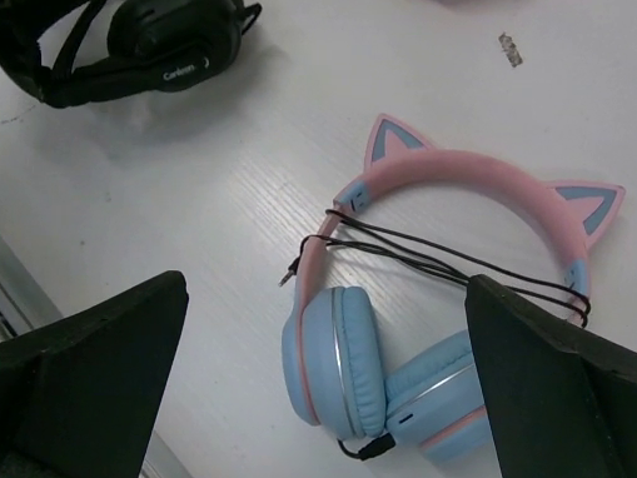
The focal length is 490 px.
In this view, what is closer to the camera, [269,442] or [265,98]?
[269,442]

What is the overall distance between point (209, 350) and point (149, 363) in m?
0.232

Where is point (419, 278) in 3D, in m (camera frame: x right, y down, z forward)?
(0.070, 0.027, 0.336)

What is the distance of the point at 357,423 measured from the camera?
0.261m

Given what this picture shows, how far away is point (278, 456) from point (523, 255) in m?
0.211

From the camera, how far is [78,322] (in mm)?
104

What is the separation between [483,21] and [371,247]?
0.206 metres

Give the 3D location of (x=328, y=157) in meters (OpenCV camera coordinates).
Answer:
(0.008, -0.062, 0.372)

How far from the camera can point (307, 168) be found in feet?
1.222

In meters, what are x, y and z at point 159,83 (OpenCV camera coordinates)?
(-0.111, -0.109, 0.345)

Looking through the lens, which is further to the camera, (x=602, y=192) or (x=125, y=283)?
(x=125, y=283)

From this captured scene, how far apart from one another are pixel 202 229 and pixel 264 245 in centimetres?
5.1

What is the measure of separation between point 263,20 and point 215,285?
8.95 inches

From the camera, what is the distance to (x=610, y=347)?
8.8cm

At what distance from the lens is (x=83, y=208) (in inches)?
15.60

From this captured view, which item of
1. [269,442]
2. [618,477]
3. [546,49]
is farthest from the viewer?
[546,49]

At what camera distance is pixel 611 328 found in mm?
310

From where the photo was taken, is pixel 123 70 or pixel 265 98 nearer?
pixel 123 70

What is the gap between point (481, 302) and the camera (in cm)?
13.2

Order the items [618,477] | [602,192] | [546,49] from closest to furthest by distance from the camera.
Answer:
[618,477] → [602,192] → [546,49]

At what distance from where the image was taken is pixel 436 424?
247 millimetres

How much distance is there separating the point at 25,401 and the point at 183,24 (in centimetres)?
29.9

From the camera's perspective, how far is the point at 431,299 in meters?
0.332
